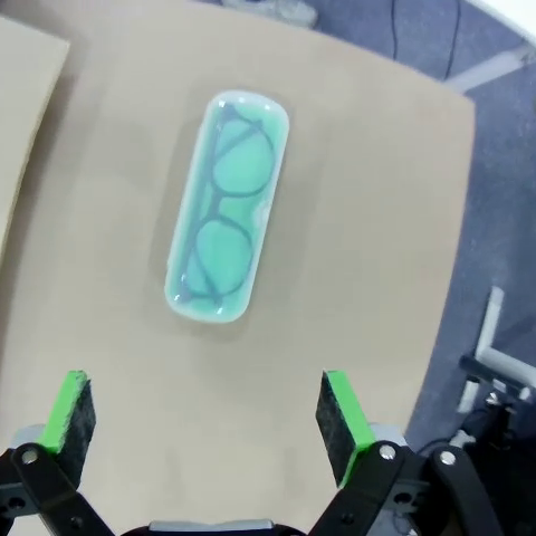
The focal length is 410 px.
the pale mint-green case real width = 61 millimetres
the pale mint-green case size along longest axis = 170 millimetres
